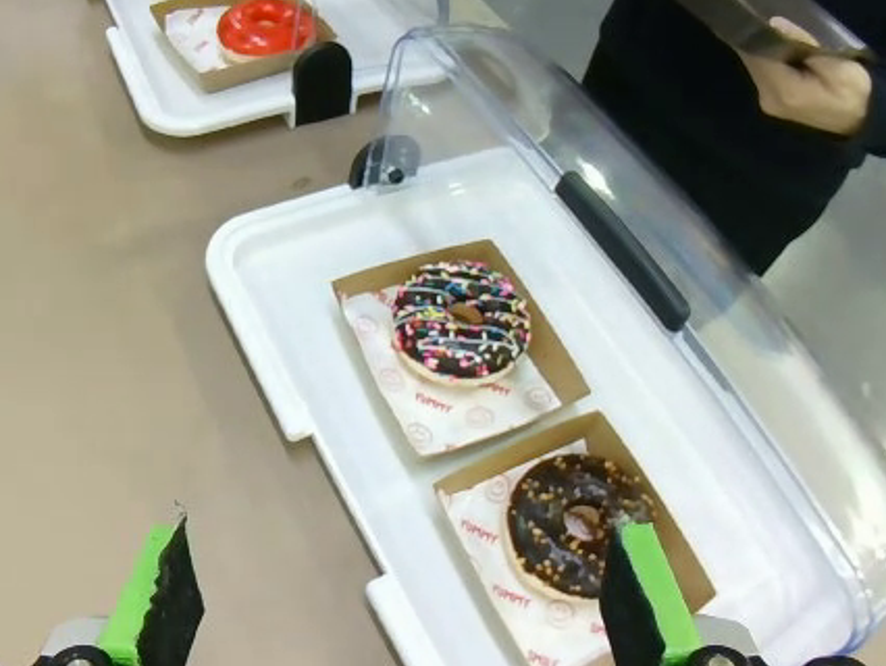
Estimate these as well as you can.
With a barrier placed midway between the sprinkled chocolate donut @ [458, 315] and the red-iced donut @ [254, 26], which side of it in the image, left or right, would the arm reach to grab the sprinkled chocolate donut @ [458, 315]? right
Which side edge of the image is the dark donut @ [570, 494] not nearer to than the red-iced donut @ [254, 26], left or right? left
